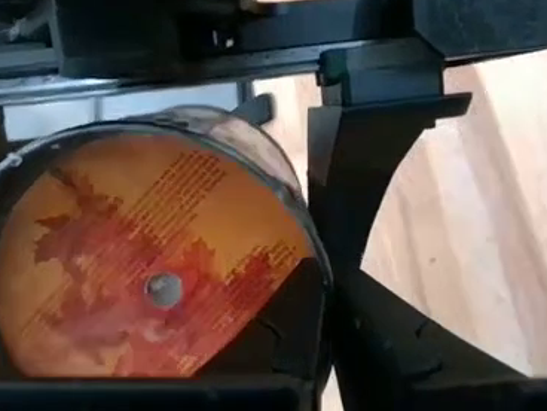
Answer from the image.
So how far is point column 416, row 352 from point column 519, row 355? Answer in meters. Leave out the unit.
0.240
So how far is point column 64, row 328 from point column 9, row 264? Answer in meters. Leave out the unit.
0.019
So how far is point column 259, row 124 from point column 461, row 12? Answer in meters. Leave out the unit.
0.357
